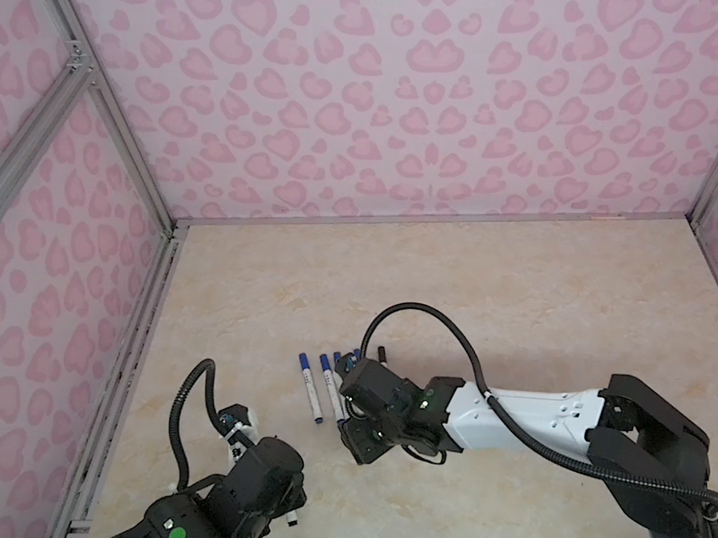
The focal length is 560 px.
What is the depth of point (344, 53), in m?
0.981
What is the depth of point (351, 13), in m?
0.926
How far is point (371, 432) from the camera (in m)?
0.775
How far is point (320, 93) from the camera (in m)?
1.035
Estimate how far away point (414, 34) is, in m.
0.952
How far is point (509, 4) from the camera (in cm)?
91.9
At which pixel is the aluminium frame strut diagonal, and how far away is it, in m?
(77, 76), 0.901 m
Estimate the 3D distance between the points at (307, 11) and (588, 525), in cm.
92.5
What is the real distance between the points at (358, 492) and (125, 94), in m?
0.814
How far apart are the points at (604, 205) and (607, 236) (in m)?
0.087
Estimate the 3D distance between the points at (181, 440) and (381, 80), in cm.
71.3
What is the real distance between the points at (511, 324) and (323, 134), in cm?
52.5
